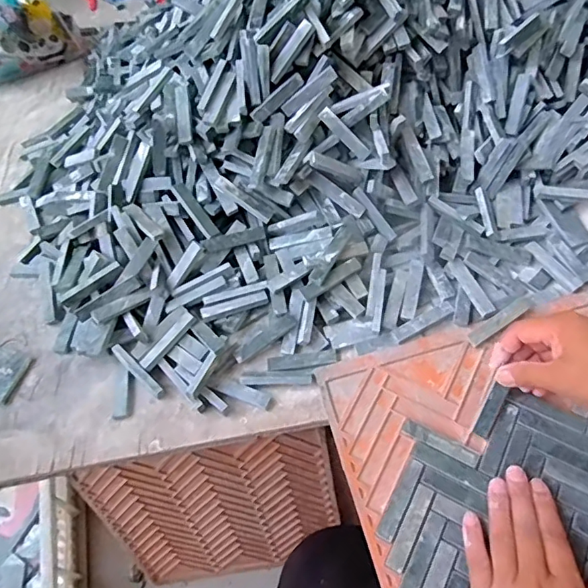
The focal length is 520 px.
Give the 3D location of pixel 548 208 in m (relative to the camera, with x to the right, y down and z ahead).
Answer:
(0.257, -0.087, 0.511)

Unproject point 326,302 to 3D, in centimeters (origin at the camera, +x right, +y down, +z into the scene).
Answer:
(3.1, 0.8, 48.4)

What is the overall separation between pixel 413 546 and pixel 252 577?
474 mm

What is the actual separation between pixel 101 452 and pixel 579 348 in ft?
1.250

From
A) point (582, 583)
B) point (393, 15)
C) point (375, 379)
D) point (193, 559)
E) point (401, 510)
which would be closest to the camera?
point (582, 583)

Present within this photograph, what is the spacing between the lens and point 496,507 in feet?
1.219

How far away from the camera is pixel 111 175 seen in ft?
1.787

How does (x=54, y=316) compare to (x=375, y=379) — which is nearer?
(x=375, y=379)

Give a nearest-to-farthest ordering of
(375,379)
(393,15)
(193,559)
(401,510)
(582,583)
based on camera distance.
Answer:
1. (582,583)
2. (401,510)
3. (375,379)
4. (393,15)
5. (193,559)

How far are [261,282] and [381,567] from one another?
0.846ft

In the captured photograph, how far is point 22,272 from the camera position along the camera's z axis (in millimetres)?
537

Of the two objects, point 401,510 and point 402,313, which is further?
point 402,313

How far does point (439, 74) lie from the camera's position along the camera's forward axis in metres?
0.533

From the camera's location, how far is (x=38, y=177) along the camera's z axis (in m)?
0.596

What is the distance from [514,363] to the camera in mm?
406

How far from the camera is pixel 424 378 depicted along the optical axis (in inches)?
17.49

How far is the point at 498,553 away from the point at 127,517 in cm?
46.0

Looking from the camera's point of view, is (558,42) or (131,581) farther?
(131,581)

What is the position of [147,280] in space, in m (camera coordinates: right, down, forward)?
(-0.142, -0.013, 0.506)

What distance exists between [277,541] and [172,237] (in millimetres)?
471

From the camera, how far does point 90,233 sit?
1.713 ft

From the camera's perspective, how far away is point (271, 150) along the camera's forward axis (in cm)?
49.4

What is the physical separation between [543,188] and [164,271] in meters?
0.387
